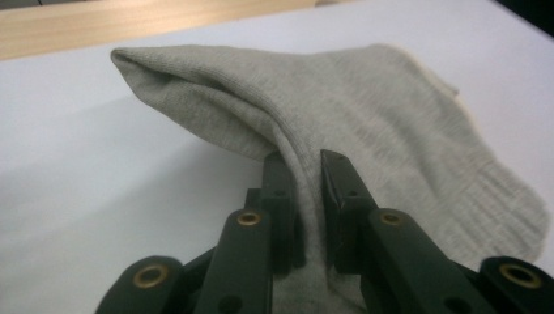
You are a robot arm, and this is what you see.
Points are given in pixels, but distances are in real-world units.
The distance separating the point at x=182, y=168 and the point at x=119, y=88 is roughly 82 mm.
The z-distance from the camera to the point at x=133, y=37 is 263 mm.
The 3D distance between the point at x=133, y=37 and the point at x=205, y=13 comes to 81 mm.
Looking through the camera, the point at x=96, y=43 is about 249 mm away.
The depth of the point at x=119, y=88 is 203 mm.
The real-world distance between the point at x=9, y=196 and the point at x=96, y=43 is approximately 158 mm.
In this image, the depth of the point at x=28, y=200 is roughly 151 mm.
